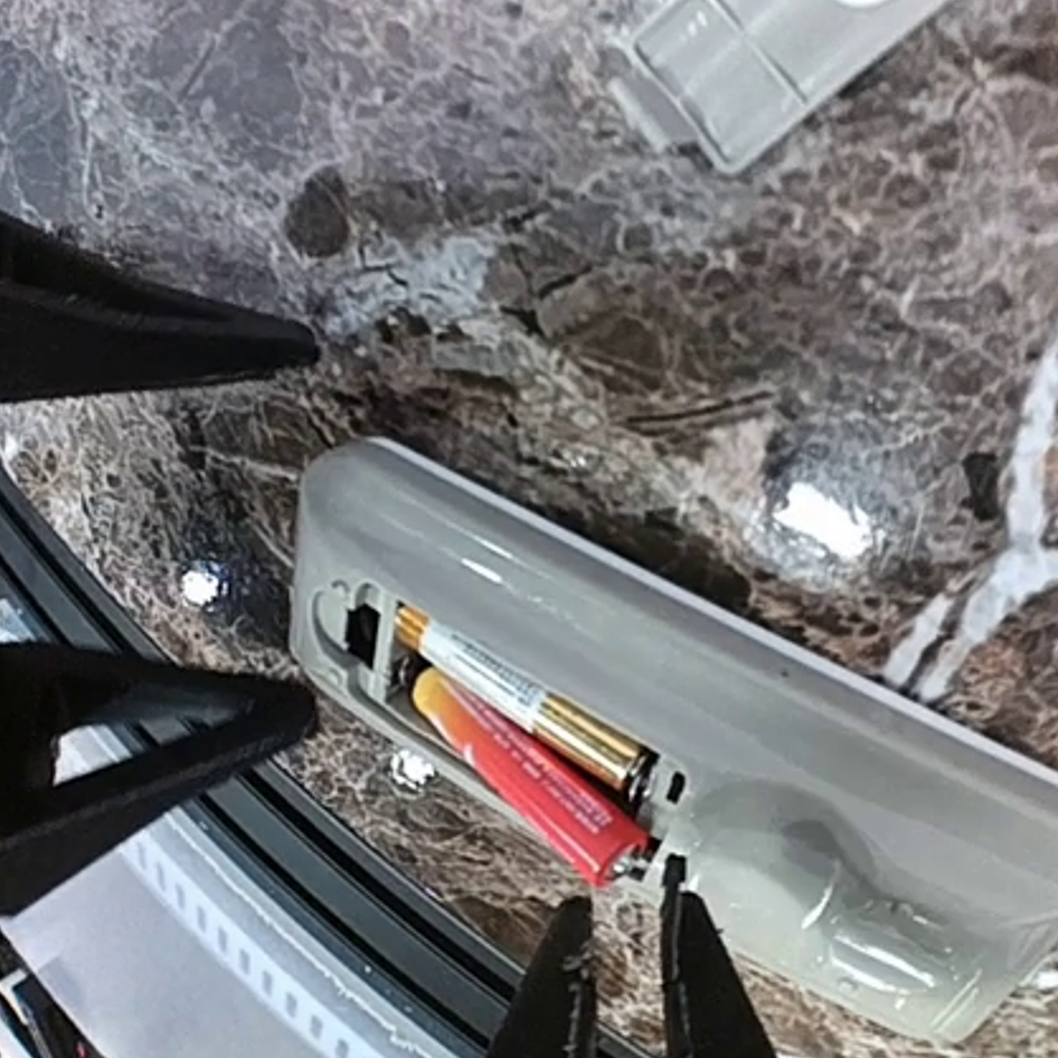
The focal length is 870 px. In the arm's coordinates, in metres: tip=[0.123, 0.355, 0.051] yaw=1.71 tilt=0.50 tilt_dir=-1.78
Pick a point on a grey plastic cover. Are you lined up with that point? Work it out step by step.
Grey plastic cover: pixel (879, 853)
Going straight down, the gripper lands at: (683, 858)
Gap right in the picture ≈ 0.025 m
Gap up in the picture ≈ 0.009 m
Picture right, in the arm's axes = (cos(yaw), sin(yaw)) = (cos(1.71), sin(1.71)) = (-0.139, 0.990)
Picture up, in the arm's axes = (-sin(yaw), cos(yaw)) = (-0.990, -0.139)
Move = gap right × picture right + gap up × picture up = 0.025 × (-0.139, 0.990) + 0.009 × (-0.990, -0.139) = (-0.012, 0.023) m
Goal = tip + move = (0.123, 0.355) + (-0.012, 0.023) = (0.111, 0.378) m
Distance to move = √((-0.012)² + 0.023²) = 0.026 m
Lined up (within 0.02 m)? 0.026 ≥ 0.02, so no
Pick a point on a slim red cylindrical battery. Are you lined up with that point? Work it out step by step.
Slim red cylindrical battery: pixel (574, 815)
Going straight down, the gripper lands at: (683, 858)
Gap right in the picture ≈ -0.015 m
Gap up in the picture ≈ 0.003 m
Picture right, in the arm's axes = (cos(yaw), sin(yaw)) = (cos(1.71), sin(1.71)) = (-0.139, 0.990)
Picture up, in the arm's axes = (-sin(yaw), cos(yaw)) = (-0.990, -0.139)
Move = gap right × picture right + gap up × picture up = -0.015 × (-0.139, 0.990) + 0.003 × (-0.990, -0.139) = (-0.001, -0.015) m
Goal = tip + move = (0.123, 0.355) + (-0.001, -0.015) = (0.122, 0.340) m
Distance to move = √((-0.001)² + (-0.015)²) = 0.015 m
Lined up (within 0.02 m)? 0.015 < 0.02, so yes
